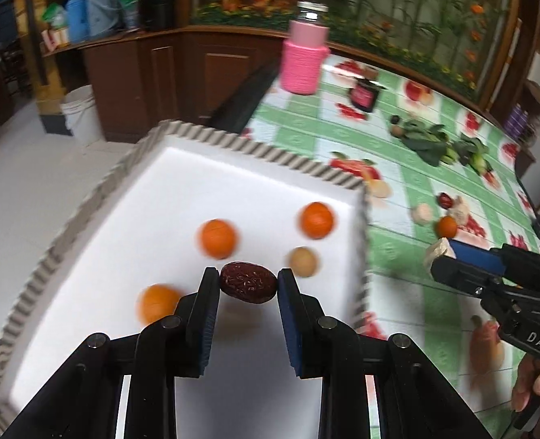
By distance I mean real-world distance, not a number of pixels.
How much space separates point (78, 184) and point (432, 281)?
1.608 metres

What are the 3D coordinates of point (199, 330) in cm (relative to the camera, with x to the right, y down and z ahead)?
(-2.3, 3.6, 7.4)

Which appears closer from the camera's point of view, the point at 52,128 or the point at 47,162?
the point at 47,162

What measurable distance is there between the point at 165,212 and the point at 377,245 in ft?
0.693

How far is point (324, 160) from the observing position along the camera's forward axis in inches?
12.44

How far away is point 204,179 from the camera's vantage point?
24.2 cm

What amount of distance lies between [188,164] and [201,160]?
1.6 centimetres

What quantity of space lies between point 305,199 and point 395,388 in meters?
0.212

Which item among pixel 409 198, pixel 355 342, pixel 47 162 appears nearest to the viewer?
pixel 355 342

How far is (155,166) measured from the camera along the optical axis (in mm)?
239

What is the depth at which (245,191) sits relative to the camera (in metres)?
0.243

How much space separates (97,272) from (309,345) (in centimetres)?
17.1

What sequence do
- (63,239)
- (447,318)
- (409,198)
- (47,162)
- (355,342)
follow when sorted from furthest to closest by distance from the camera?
1. (47,162)
2. (409,198)
3. (447,318)
4. (63,239)
5. (355,342)

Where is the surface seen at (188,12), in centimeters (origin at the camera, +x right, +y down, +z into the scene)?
(-39.3, -108.6, 91.6)

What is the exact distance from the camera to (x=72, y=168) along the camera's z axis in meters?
1.205

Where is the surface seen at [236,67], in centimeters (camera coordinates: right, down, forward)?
(-16.1, -80.4, 113.7)

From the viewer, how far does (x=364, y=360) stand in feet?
0.220

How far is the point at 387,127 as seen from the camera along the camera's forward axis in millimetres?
421

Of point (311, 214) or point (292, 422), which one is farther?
point (311, 214)

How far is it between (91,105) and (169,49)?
0.684 m

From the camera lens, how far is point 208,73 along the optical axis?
46.14 inches

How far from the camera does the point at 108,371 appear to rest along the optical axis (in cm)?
5.3

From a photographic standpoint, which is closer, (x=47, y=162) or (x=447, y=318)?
(x=447, y=318)
